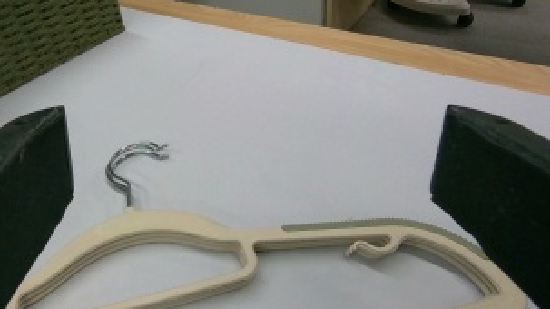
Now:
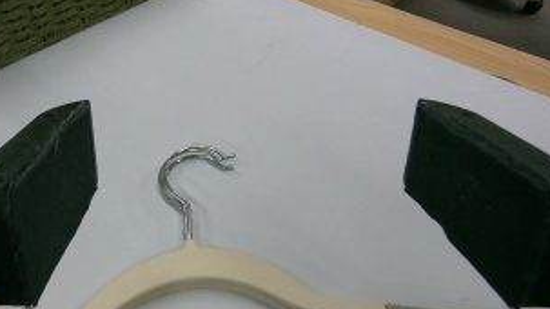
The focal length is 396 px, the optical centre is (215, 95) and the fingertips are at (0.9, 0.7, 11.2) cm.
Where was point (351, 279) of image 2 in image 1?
[259, 216]
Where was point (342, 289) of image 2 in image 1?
[251, 224]
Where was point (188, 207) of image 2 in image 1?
[129, 188]
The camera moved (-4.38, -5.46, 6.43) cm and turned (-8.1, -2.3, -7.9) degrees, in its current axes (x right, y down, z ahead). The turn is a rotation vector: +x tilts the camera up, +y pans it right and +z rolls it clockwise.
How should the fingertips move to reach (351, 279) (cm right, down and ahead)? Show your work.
Match in image 1: (259, 216)
Lens distortion: small
Without the rotation = (259, 216) rotated by (8.1, 2.3, 7.9) degrees = (261, 163)
Shift in y = 163 - 279 = -116 px
Pixels from centre = 163 - 95 = 68 px
Depth = (focal length * move down - pixels from centre * move ahead) / shift = (396 * (-5.46) - 68 * 6.43) / (-116) = (-2162.16 - 437.24) / (-116) = -2599.4 / (-116) = 22.4 cm
Right of the camera = (x - centre x) * depth / focal length = (351 - 215) * 22.4 / 396 = 7.7 cm
Down from the camera = (y - centre y) * depth / focal length = (279 - 95) * 22.4 / 396 = 10.4 cm
From the fingertips = (right, down, depth) - fingertips = (7.7, 10.4, 22.4) - (0.9, 0.7, 11.2) = (6.8, 9.7, 11.2) cm
Between the fingers? no
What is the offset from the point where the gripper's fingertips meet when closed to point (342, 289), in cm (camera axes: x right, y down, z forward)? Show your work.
Match in image 1: (251, 224)
Lens distortion: small
Without the rotation = (251, 224) rotated by (8.1, 2.3, 7.9) degrees = (252, 170)
Shift in y = 170 - 289 = -119 px
Pixels from centre = 170 - 95 = 75 px
Depth = (focal length * move down - pixels from centre * move ahead) / shift = (396 * (-5.46) - 75 * 6.43) / (-119) = (-2162.16 - 482.25) / (-119) = -2644.41 / (-119) = 22.2 cm
Right of the camera = (x - centre x) * depth / focal length = (342 - 215) * 22.2 / 396 = 7.1 cm
Down from the camera = (y - centre y) * depth / focal length = (289 - 95) * 22.2 / 396 = 10.9 cm
From the fingertips = (right, down, depth) - fingertips = (7.1, 10.9, 22.2) - (0.9, 0.7, 11.2) = (6.2, 10.2, 11.0) cm
Between the fingers? no
